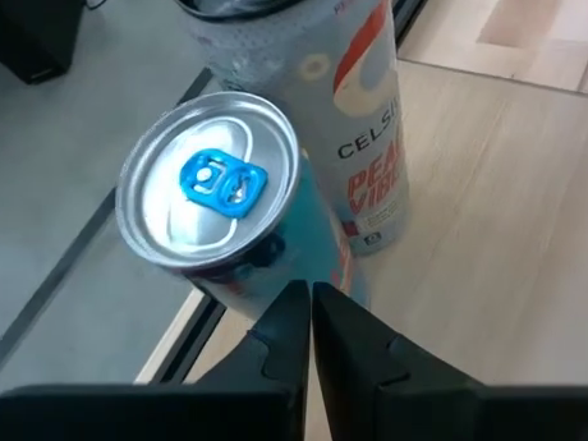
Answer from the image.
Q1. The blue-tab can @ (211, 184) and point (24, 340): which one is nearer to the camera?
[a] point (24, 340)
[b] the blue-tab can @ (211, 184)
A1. [b] the blue-tab can @ (211, 184)

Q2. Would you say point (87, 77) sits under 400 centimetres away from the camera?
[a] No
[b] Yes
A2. [b] Yes

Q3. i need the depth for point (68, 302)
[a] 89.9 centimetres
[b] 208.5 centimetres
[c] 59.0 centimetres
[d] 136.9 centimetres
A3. [d] 136.9 centimetres

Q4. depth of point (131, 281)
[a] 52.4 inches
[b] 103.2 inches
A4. [a] 52.4 inches

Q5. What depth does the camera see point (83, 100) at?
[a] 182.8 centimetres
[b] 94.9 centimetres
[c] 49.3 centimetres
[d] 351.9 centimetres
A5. [a] 182.8 centimetres

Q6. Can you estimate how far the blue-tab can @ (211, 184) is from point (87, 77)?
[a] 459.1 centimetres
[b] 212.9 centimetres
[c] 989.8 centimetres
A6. [b] 212.9 centimetres

